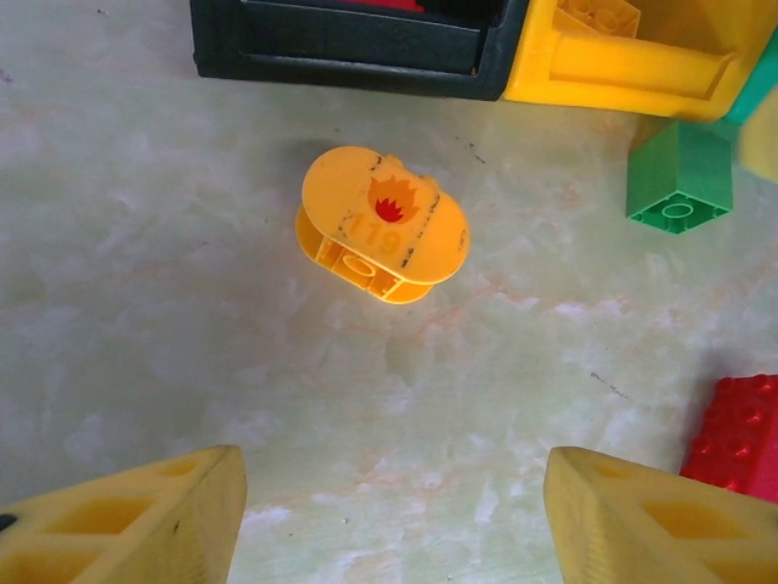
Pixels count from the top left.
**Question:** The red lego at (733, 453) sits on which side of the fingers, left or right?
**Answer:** right

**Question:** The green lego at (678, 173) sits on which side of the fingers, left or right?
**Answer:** right

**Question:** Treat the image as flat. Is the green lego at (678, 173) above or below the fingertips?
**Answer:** above

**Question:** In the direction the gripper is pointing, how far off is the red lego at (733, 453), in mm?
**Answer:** 71

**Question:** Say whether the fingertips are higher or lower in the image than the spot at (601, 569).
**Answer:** higher

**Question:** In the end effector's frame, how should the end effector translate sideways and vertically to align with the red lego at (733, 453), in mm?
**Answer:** 139 to the right and 80 down

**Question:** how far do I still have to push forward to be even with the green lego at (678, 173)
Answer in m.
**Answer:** 0.145

